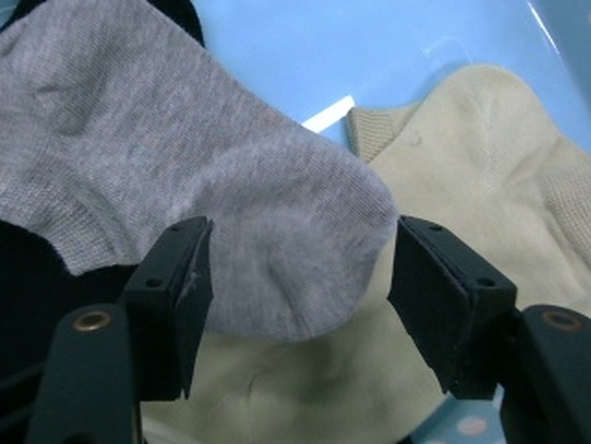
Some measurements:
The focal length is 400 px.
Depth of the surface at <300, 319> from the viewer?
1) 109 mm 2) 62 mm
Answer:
1) 109 mm
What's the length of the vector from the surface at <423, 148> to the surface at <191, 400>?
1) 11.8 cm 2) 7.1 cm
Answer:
1) 11.8 cm
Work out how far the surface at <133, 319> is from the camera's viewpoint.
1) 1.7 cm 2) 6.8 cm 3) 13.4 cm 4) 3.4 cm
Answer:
2) 6.8 cm
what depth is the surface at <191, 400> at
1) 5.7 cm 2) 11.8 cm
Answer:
2) 11.8 cm
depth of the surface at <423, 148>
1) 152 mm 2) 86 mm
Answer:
1) 152 mm
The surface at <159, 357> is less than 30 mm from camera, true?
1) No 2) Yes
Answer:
1) No
